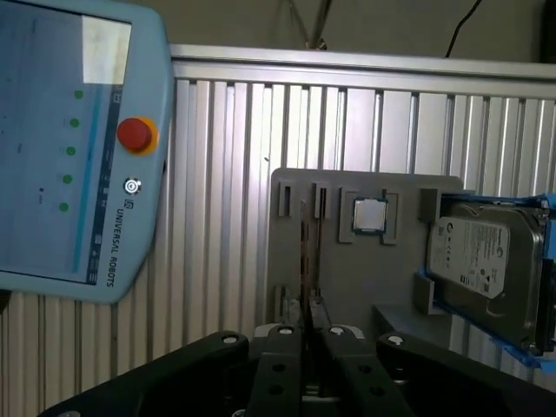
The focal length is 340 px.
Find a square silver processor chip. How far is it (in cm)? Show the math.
Location: (369, 215)
Endpoints: (368, 232), (370, 199)
Size in pixels = √((370 - 368)² + (232 - 199)²) = 33 px
True size ≈ 3.5 cm
Depth = focal length · true size / size in pixels = 340 · 3.5 / 33 = 36.1 cm
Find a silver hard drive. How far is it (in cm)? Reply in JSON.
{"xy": [481, 261], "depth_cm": 28.3}
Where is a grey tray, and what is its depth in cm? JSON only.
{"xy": [347, 269], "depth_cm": 37.2}
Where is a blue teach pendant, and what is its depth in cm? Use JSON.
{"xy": [77, 148], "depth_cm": 33.4}
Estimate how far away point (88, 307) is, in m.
0.375
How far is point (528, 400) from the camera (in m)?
0.073
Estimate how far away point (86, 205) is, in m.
0.339
